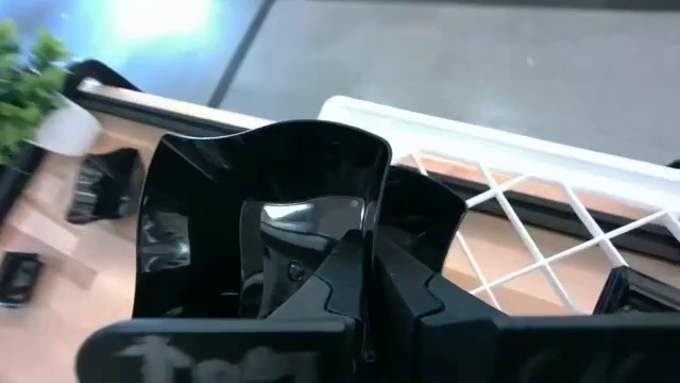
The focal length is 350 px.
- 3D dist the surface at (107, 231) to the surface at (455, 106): 1.129 metres
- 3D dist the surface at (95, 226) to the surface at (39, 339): 0.132 metres
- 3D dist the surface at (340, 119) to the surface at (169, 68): 1.924 metres
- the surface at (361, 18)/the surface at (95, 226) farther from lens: the surface at (361, 18)
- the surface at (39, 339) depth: 0.381 metres
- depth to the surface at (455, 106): 1.232 metres
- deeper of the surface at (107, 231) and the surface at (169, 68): the surface at (169, 68)
